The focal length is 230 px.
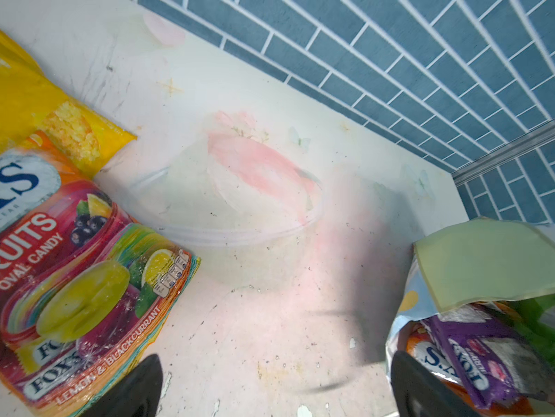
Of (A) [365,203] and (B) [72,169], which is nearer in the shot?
(B) [72,169]

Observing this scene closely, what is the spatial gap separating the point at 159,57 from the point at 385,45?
1.173 ft

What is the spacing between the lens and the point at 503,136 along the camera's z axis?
63.4cm

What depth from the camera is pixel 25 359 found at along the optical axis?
0.119 meters

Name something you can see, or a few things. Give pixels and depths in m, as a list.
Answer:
- paper bag (491, 263): 0.230 m

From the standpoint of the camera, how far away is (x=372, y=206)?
16.72 inches

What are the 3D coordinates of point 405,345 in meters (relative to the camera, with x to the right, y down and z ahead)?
(0.148, 0.149, 0.260)

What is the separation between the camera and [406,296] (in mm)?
258

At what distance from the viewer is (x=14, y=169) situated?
14.7cm

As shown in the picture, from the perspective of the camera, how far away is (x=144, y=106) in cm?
26.7

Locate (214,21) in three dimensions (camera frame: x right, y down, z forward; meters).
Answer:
(-0.093, -0.257, 0.368)

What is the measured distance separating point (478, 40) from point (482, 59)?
0.043m

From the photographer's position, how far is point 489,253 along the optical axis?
24.1 cm

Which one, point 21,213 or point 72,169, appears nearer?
point 21,213

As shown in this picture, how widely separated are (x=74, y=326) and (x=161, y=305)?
0.052 m

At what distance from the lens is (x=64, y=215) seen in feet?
0.487

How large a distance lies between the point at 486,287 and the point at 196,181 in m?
0.303

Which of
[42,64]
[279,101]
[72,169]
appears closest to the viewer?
[72,169]
